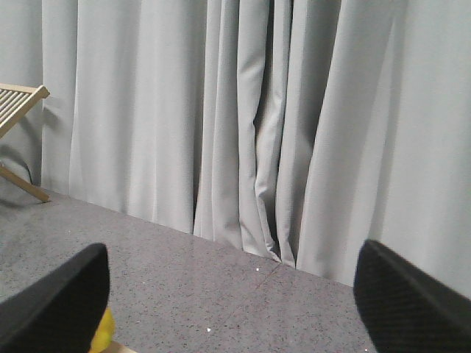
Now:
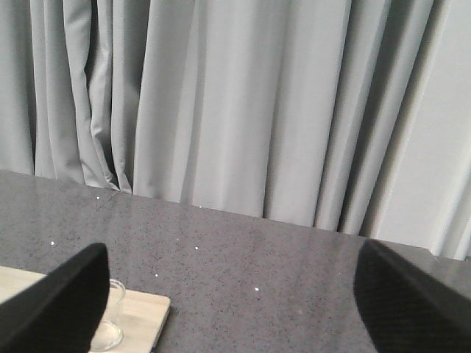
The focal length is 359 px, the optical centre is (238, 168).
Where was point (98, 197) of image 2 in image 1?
[257, 269]
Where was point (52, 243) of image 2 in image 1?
[208, 329]
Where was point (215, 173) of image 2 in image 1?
[410, 252]
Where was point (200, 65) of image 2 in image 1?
[394, 110]
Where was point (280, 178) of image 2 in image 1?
out of view
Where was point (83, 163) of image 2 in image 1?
[243, 225]
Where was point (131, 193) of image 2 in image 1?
[294, 267]
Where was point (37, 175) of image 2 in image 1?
[195, 234]
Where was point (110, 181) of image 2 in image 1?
[271, 249]
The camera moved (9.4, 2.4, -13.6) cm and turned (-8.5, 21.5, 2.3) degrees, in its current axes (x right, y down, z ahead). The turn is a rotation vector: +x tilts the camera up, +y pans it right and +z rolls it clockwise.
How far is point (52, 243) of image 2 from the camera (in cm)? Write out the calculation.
Same point in image 1: (208, 329)
Lens distortion: small
With the camera's turn undone = (208, 329) rotated by (8.5, -21.5, -2.3) degrees = (73, 285)
Parallax in y = 285 - 243 = 42 px
Pixels from centre = 285 - 168 = 117 px
Depth = (focal length * move down - pixels from centre * move ahead) / parallax = (359 * 2.4 - 117 * (-13.6)) / 42 = (861.6 - (-1591.2)) / 42 = 2452.8 / 42 = 58.4 cm
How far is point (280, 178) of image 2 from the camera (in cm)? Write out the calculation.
Same point in image 1: out of view, so can't triangulate
Estimated depth: about 76.3 cm
